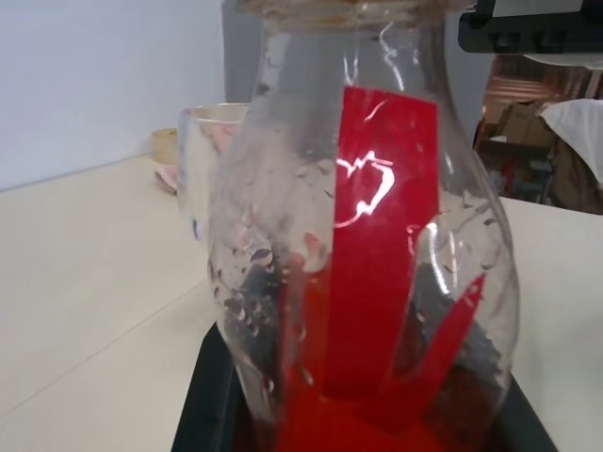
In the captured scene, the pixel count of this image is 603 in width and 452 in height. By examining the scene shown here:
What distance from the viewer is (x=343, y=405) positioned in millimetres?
66

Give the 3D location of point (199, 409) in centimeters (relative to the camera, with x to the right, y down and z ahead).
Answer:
(-1.7, 3.0, 6.1)

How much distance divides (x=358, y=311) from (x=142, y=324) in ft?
0.904

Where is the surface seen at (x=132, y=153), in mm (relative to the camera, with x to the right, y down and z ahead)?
(-314, -141, 693)

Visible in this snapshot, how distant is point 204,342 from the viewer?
0.238ft

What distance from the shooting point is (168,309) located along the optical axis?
31.6cm

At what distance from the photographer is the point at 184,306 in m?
0.321

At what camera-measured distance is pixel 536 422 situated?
0.068 meters

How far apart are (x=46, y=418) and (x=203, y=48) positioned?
0.753 m

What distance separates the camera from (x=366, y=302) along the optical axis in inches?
2.68

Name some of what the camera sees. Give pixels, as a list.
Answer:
- wine glass (208,169)
- red drink (376,414)
- bottle (366,264)

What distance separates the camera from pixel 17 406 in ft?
0.750

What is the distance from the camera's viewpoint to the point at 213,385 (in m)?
0.065

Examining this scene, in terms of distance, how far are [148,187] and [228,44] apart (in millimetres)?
449
